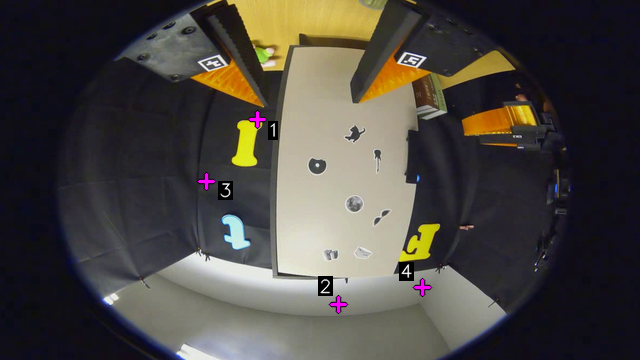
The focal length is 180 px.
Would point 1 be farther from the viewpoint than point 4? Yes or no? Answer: No
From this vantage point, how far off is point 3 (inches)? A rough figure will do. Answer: Around 34 inches
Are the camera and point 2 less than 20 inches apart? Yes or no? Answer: No
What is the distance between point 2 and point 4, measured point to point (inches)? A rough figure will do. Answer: Around 29 inches
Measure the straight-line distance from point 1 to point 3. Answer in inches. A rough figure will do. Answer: Around 20 inches
